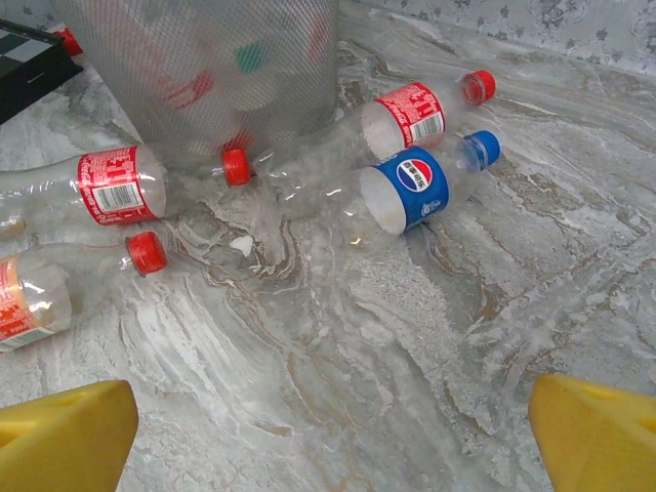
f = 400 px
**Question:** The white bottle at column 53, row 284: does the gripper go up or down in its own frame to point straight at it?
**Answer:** Down.

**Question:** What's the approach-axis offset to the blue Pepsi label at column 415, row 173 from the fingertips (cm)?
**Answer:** 21.5 centimetres.

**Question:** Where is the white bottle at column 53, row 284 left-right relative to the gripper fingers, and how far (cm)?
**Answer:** 18.5 centimetres left.

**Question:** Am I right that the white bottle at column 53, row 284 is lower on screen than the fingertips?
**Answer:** No.

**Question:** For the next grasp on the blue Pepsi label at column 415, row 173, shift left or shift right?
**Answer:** Right.

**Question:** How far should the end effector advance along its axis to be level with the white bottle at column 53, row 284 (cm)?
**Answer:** 16.1 centimetres.

